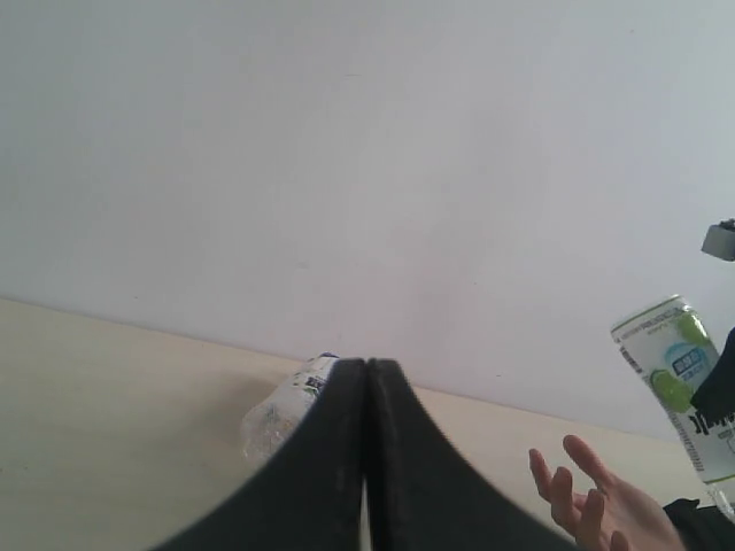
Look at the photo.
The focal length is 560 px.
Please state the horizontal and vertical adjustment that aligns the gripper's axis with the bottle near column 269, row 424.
Left by 3.4 in and down by 9.7 in.
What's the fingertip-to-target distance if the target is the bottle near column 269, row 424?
Roughly 16.0 in.
